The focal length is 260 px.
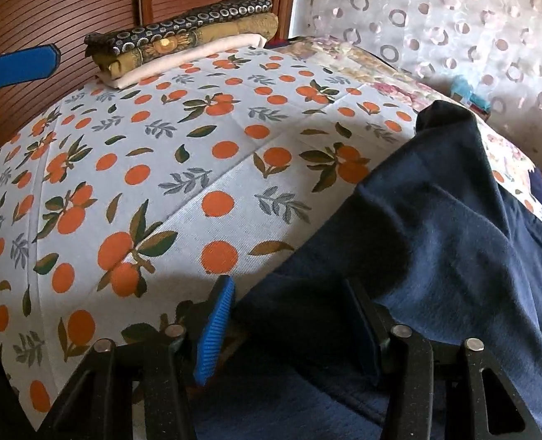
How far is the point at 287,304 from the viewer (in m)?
0.112

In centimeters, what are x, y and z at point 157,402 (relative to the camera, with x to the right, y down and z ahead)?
(-2.8, 4.4, 4.7)

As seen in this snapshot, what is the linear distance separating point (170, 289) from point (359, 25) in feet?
6.989

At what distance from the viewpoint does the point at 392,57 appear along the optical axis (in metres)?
1.503

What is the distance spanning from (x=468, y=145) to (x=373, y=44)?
1957mm

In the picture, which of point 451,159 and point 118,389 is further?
point 451,159

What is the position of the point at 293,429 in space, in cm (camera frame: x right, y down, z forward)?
(0.7, 8.3, 8.0)

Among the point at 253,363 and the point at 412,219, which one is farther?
the point at 412,219

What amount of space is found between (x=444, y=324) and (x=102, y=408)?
144 millimetres

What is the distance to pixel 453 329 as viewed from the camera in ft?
0.333

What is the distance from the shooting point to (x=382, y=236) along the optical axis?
0.426 feet

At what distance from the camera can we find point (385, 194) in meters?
0.145

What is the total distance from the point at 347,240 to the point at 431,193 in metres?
0.067

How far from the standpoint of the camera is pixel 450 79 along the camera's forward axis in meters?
1.336

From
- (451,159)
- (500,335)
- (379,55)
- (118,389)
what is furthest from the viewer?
(379,55)

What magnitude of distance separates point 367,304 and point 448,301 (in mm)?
60

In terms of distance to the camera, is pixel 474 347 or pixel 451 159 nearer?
pixel 474 347

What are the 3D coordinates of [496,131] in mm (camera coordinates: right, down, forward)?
(1630, -660, 1295)

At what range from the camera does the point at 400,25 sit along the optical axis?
4.217 ft

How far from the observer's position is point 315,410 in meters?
0.085

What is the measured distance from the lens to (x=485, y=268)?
0.113 meters

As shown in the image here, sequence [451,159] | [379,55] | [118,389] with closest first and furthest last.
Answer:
[118,389] → [451,159] → [379,55]
